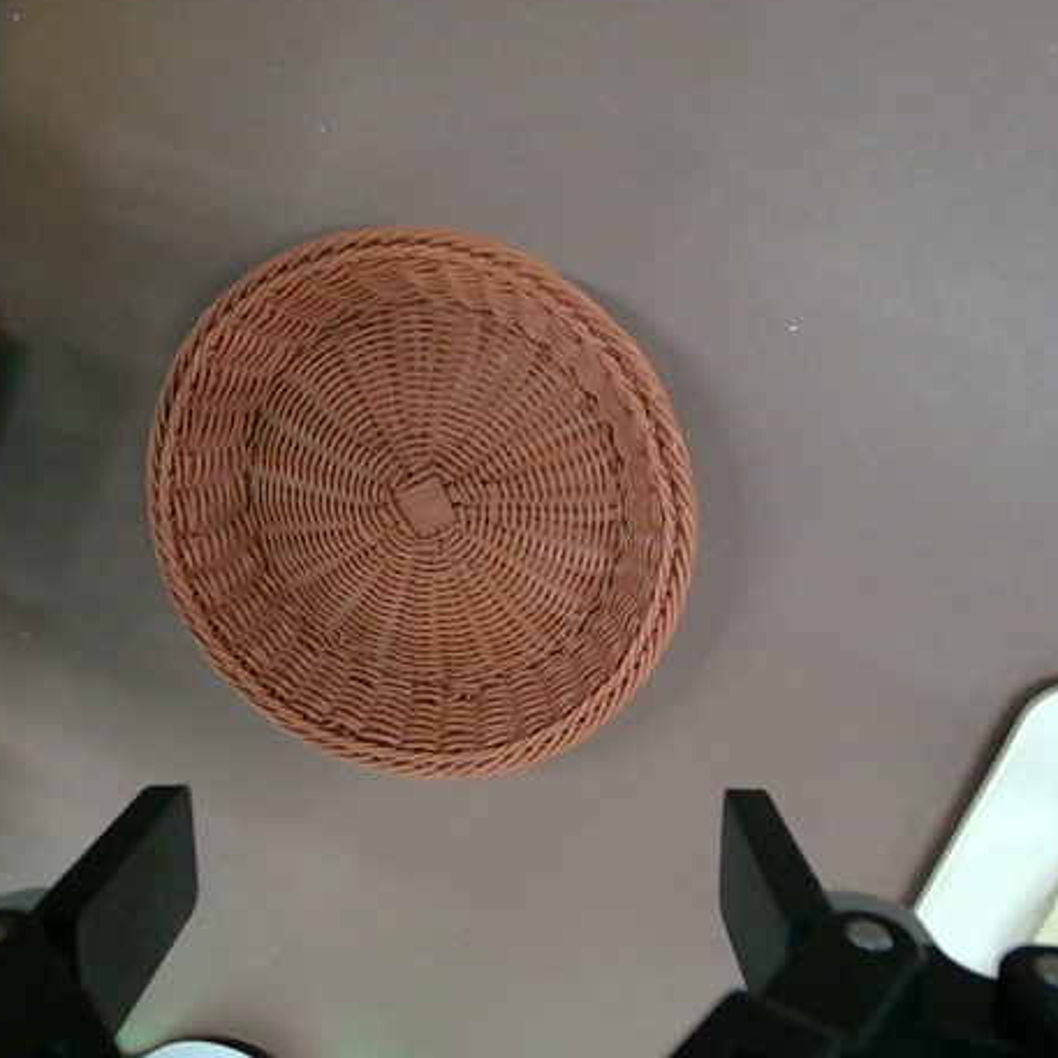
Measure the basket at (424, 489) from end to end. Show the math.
Actual size ≈ 29.1 cm
Edges: (149, 503), (695, 503)
Apparent size = 695 - 149 = 546 px
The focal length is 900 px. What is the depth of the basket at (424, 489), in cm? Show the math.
Distance = focal length × actual size / apparent size = 900 × 29.1 / 546 = 48.0 cm
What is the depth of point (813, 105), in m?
0.429
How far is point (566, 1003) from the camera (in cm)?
58.9
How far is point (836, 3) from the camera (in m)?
0.416
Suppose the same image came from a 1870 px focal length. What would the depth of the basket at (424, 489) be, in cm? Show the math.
Distance = focal length × actual size / apparent size = 1870 × 29.1 / 546 = 99.7 cm
